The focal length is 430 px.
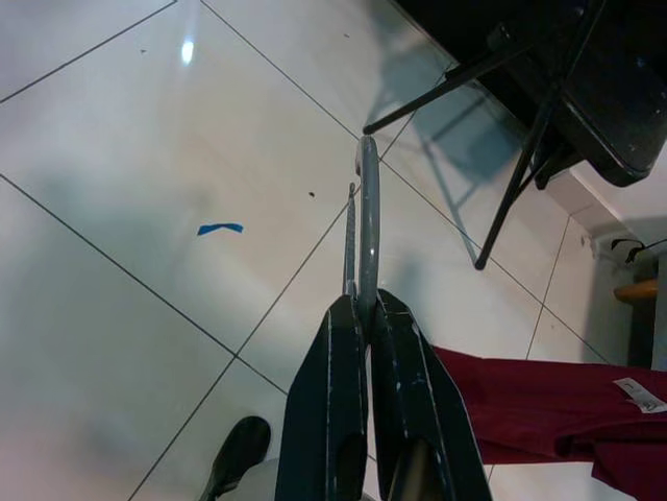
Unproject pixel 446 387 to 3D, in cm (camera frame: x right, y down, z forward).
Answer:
(1.9, 2.4, 7.4)

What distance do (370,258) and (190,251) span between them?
70.4 cm

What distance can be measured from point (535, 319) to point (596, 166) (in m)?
0.45

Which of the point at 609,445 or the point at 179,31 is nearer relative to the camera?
the point at 609,445

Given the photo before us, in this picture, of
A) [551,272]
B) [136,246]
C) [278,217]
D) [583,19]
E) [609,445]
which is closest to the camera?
[609,445]

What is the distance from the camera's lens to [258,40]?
95.8cm

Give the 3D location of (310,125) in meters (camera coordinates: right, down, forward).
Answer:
(-0.057, -0.274, 0.950)

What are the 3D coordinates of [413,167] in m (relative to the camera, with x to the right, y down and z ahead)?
(0.189, -0.200, 1.045)

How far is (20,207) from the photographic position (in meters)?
0.66

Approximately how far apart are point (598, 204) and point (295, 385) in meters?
1.32

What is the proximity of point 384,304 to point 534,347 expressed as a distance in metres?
1.07

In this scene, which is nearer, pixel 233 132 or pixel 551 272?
pixel 233 132

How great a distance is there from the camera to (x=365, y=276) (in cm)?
10.3

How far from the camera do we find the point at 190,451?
25.97 inches

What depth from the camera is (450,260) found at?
1.00 metres

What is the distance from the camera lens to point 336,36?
1.07 m

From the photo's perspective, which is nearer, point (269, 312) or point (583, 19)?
point (583, 19)

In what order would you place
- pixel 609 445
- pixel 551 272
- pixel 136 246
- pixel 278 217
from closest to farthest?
pixel 609 445 < pixel 136 246 < pixel 278 217 < pixel 551 272

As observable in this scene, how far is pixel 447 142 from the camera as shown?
3.701ft

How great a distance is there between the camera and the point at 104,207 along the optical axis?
71.7cm

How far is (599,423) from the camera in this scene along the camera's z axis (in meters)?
0.45

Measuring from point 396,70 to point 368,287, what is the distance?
1150 mm

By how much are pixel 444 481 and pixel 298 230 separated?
0.81m
